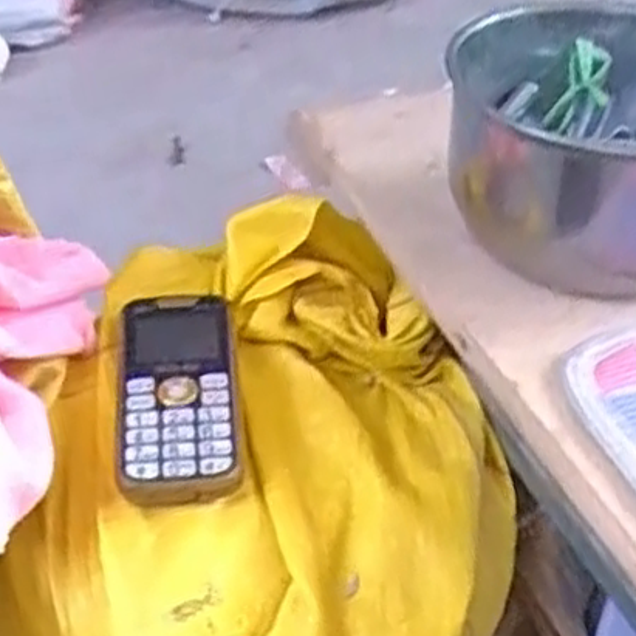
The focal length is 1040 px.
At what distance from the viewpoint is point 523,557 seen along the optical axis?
0.56 meters

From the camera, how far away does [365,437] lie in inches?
21.19

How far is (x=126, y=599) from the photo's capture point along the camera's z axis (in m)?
0.48

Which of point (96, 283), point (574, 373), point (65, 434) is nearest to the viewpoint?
point (574, 373)

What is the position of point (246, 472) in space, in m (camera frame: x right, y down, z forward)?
(-0.035, 0.075, 0.507)

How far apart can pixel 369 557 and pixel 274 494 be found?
0.06m

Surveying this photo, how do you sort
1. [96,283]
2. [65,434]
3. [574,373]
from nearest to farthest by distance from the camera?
[574,373] < [65,434] < [96,283]

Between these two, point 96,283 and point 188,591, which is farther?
point 96,283

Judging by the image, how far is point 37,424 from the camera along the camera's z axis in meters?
0.49

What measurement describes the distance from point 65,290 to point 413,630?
0.841 feet

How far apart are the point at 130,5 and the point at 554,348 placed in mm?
1816

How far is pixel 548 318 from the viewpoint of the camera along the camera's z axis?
505 mm

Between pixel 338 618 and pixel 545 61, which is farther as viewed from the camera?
pixel 545 61

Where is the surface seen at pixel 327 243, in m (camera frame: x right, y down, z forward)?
(0.006, -0.042, 0.608)

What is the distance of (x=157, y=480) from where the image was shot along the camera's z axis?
1.589 feet

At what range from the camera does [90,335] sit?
0.58 meters

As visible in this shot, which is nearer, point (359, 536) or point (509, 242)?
point (359, 536)

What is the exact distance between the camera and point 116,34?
2.05 meters

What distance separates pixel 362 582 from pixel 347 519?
0.112 feet

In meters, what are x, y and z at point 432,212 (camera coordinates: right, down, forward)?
(0.066, -0.060, 0.603)

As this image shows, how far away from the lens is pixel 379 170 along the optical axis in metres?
0.65

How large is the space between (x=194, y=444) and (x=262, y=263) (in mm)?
142

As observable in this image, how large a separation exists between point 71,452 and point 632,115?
35.8 centimetres
